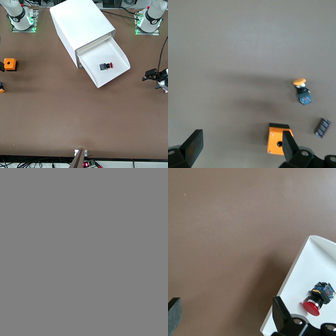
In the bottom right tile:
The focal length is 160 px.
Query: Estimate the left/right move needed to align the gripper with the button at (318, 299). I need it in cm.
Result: Right: 19 centimetres.
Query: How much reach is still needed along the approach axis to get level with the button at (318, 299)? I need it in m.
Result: 0.18 metres.
